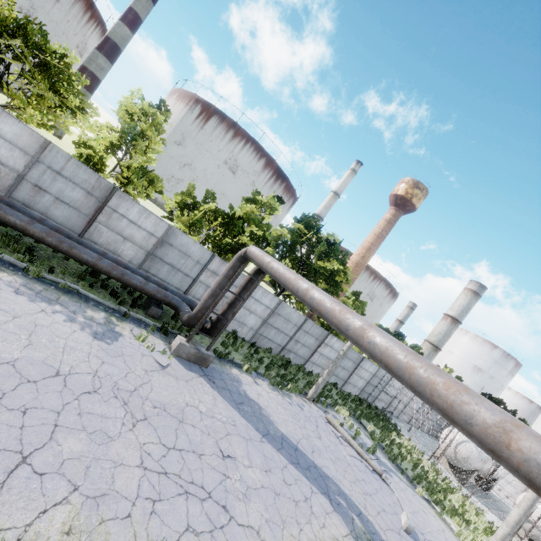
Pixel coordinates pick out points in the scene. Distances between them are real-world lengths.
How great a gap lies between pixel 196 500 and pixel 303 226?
17285 millimetres

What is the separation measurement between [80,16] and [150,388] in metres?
95.9

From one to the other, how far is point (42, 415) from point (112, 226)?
9.66 m

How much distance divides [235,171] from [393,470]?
72796mm

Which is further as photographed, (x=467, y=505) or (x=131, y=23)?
(x=131, y=23)

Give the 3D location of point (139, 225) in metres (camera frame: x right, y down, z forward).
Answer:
(-6.50, -2.25, 13.45)

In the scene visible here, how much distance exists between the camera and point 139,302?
42.1 feet

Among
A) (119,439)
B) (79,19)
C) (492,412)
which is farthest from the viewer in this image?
(79,19)

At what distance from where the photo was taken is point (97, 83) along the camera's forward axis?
185 ft

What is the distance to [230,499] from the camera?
6.54 metres

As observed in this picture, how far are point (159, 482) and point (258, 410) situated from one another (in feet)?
19.7

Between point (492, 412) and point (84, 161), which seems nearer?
point (492, 412)

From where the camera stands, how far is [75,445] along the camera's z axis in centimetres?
528

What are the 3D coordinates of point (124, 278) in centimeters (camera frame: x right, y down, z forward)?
(-608, 33, 1127)

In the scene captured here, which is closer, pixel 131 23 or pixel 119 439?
pixel 119 439

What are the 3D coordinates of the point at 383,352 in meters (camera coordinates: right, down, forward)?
(1.99, 1.44, 4.77)

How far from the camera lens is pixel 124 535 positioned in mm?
4527

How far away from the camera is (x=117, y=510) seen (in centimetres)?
477

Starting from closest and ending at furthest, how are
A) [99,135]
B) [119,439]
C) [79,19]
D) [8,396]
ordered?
1. [8,396]
2. [119,439]
3. [99,135]
4. [79,19]

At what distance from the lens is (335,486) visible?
10.1 meters

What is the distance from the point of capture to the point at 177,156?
7250cm

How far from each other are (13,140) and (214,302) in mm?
10221

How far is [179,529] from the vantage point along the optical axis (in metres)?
5.18
